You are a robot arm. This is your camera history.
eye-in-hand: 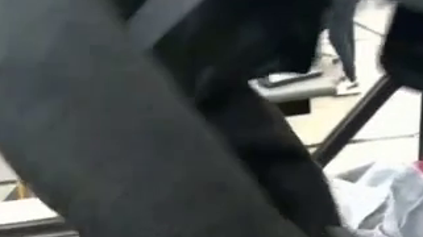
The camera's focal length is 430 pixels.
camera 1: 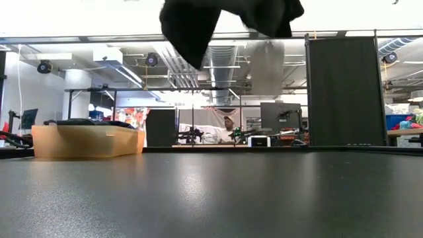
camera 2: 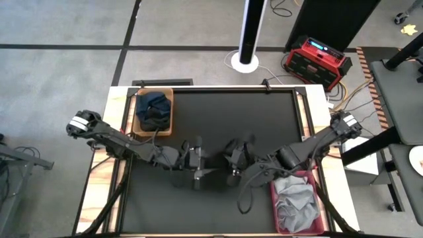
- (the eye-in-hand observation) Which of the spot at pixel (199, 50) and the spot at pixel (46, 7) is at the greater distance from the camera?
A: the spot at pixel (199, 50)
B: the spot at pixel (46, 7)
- A
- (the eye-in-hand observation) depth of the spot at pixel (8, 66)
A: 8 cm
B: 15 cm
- A
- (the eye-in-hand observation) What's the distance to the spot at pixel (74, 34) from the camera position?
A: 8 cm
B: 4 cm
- A
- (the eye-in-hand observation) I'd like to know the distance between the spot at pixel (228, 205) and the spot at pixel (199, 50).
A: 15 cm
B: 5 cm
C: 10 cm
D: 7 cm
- B
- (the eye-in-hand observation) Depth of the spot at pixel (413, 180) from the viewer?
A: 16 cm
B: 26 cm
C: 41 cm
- C
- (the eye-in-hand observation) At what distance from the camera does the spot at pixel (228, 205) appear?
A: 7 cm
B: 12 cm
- A
